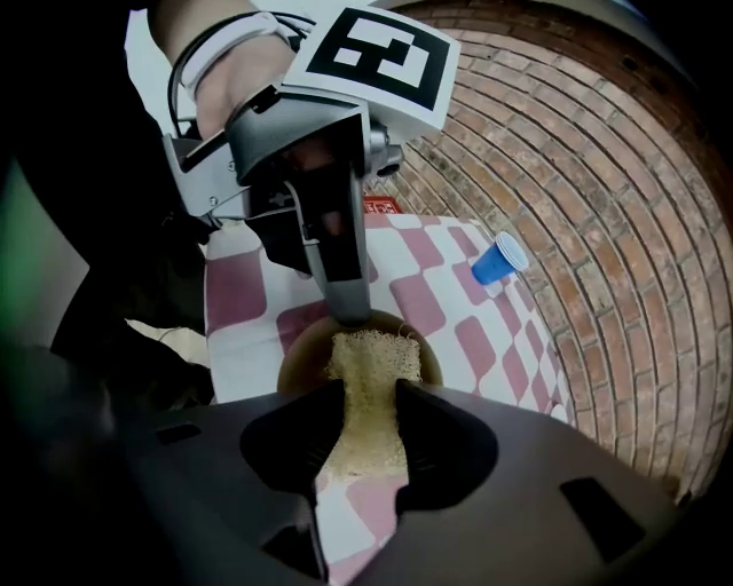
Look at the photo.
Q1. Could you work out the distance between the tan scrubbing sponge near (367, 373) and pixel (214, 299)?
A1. 17.7 centimeters

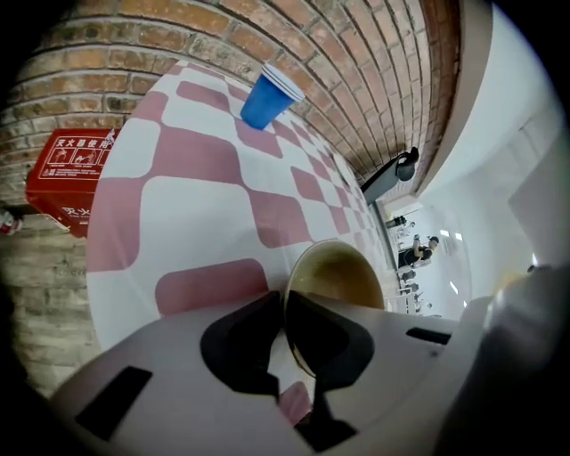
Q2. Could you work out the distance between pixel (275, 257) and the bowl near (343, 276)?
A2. 8.1 centimeters

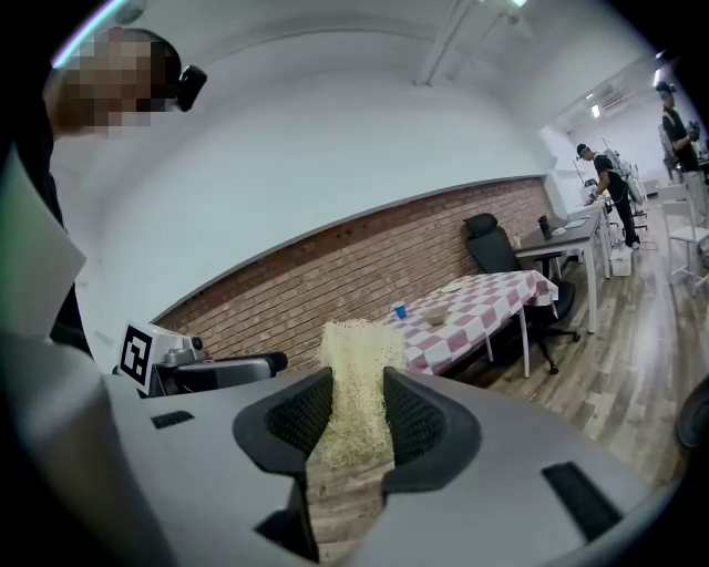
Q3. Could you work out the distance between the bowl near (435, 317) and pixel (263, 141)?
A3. 155.8 centimeters

